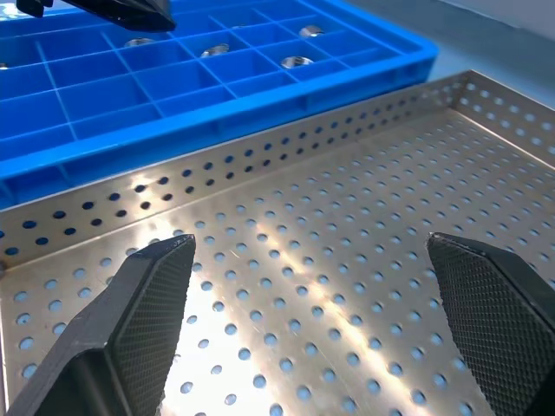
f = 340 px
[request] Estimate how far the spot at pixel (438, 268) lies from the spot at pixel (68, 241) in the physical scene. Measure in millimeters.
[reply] 216
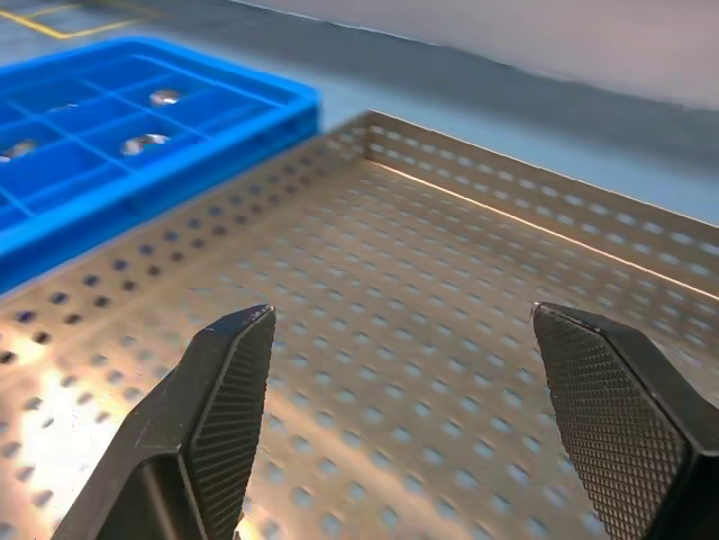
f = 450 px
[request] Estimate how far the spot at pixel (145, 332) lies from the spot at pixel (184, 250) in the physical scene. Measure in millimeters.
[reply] 54
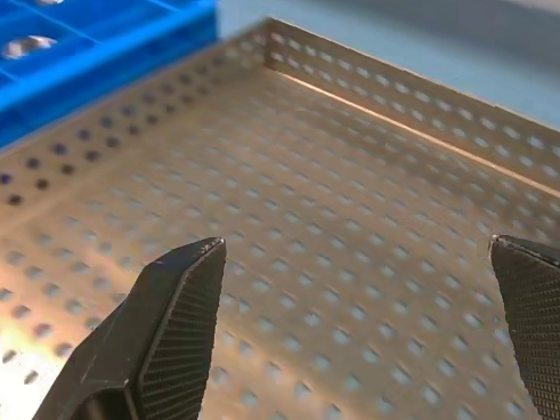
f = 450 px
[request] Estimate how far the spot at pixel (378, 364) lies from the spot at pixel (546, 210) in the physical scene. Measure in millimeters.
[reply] 152
